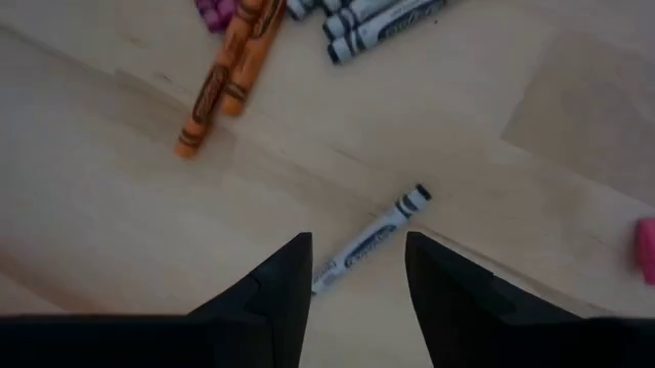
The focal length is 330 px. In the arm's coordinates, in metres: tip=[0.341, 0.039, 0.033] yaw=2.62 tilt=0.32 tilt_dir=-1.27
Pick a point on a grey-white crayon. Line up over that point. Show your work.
Grey-white crayon: at (412, 202)
Where the gripper would land: (375, 212)
Error right in the image ≈ 0.016 m
Error up in the image ≈ 0.007 m
Image right, in the arm's axes = (cos(yaw), sin(yaw)) = (cos(2.62), sin(2.62)) = (-0.867, 0.498)
Image up, in the arm's axes = (-sin(yaw), cos(yaw)) = (-0.498, -0.867)
Move = error right · image right + error up · image up = 0.016 · (-0.867, 0.498) + 0.007 · (-0.498, -0.867) = (-0.017, 0.002) m
Target = tip + move = (0.341, 0.039) + (-0.017, 0.002) = (0.324, 0.041) m
Length of the move = √((-0.017)² + 0.002²) = 0.017 m
Lined up to begin with (within 0.02 m)? 0.017 < 0.02, so yes
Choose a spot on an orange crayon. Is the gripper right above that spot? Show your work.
Orange crayon: at (194, 129)
Where the gripper would land: (375, 212)
Error right in the image ≈ -0.084 m
Error up in the image ≈ 0.037 m
Image right, in the arm's axes = (cos(yaw), sin(yaw)) = (cos(2.62), sin(2.62)) = (-0.867, 0.498)
Image up, in the arm's axes = (-sin(yaw), cos(yaw)) = (-0.498, -0.867)
Move = error right · image right + error up · image up = -0.084 · (-0.867, 0.498) + 0.037 · (-0.498, -0.867) = (0.054, -0.074) m
Target = tip + move = (0.341, 0.039) + (0.054, -0.074) = (0.395, -0.035) m
Length of the move = √(0.054² + (-0.074)²) = 0.092 m
Lined up (within 0.02 m)? 0.092 ≥ 0.02, so no
